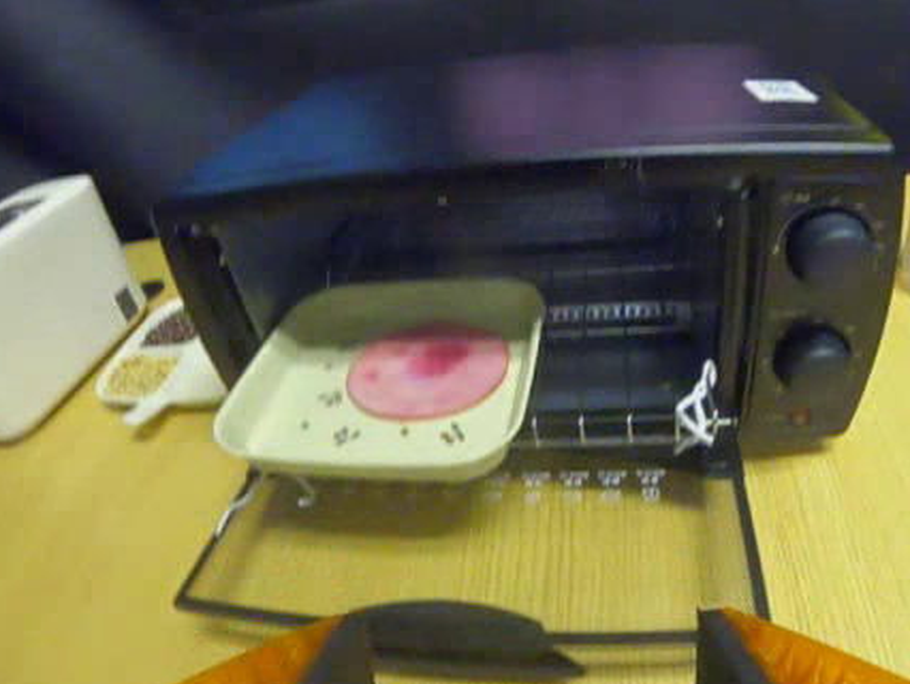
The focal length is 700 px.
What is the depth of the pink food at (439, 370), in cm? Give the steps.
Real span ≈ 7.6 cm
Edges: (349, 388), (506, 357)
Apparent span = √((506 - 349)² + (388 - 357)²) = 160 px
Distance from the camera = focal length × real span / apparent span = 700 × 7.6 / 160 = 33.2 cm
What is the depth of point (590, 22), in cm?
68.5
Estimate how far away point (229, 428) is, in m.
0.295
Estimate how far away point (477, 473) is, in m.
0.279
